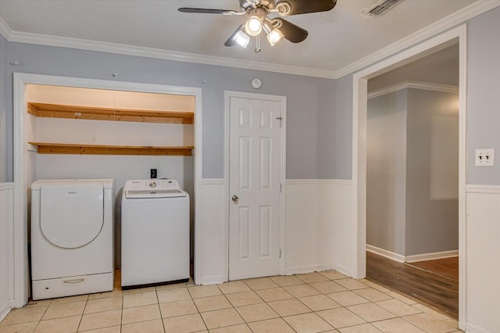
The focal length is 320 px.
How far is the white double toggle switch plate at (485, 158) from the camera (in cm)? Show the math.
Endpoints: (475, 157), (494, 157)
Actual size ≈ 13.7 cm
Apparent size = 494 - 475 = 19 px
Depth = focal length * actual size / apparent size = 320 * 13.7 / 19 = 230.7 cm
